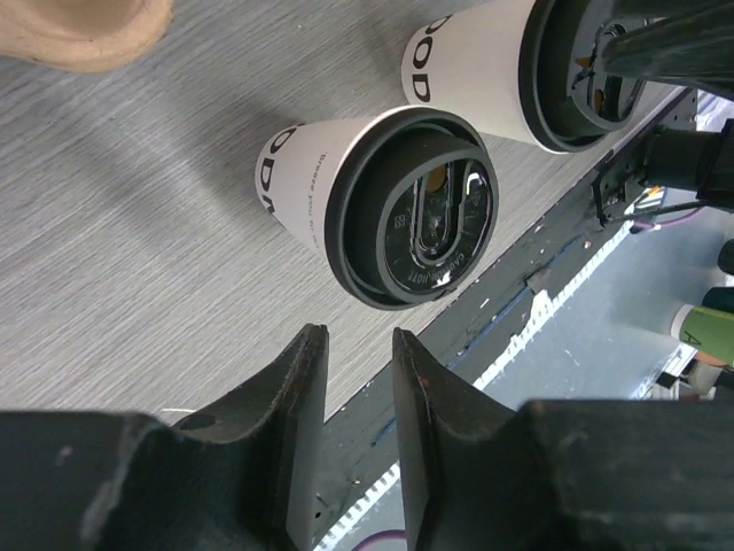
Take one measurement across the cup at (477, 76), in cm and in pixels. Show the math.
Physical size ~ 12.8 cm
Edges: (401, 76), (613, 76)
Size in the image = 613 - 401 = 212 px
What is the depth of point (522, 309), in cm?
47.1
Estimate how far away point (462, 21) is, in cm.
25.6
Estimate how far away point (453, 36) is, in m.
0.257
